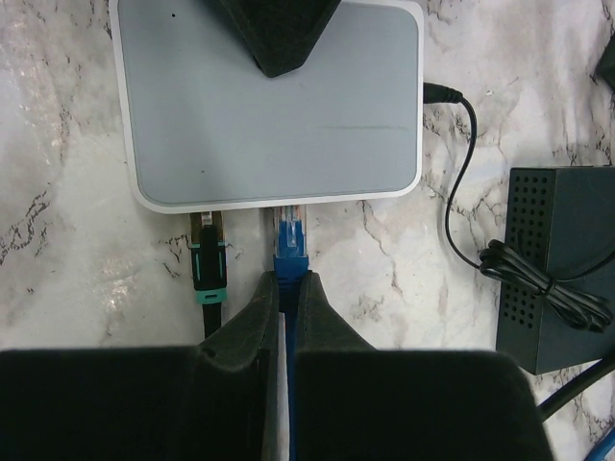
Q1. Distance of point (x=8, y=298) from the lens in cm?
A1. 12.8 centimetres

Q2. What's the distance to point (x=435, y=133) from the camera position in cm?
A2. 16.9 centimetres

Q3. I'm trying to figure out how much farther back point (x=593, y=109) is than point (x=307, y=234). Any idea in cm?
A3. 3.8 centimetres

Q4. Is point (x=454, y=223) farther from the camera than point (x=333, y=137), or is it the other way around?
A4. point (x=454, y=223)

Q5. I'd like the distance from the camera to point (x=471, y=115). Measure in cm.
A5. 17.0 centimetres

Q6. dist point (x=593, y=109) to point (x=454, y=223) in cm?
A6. 10.2 centimetres

